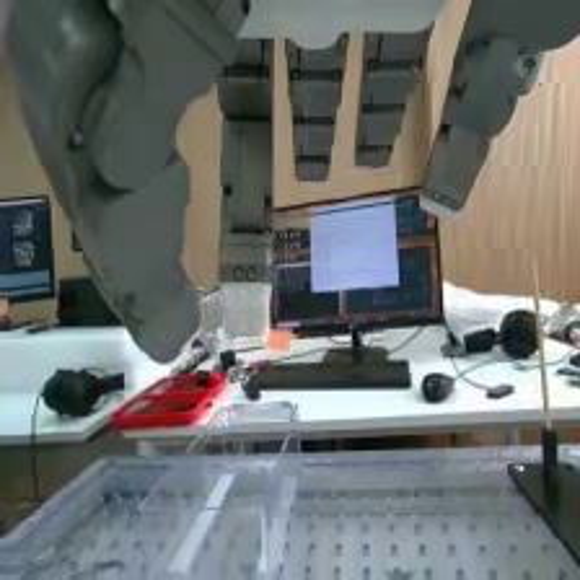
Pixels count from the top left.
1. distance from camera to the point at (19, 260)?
approx. 142.8 centimeters
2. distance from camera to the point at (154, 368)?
approx. 117.9 centimeters
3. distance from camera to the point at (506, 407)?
approx. 71.0 centimeters
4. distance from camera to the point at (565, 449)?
approx. 42.5 centimeters
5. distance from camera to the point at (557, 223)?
approx. 234.2 centimeters
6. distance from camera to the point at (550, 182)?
approx. 234.6 centimeters
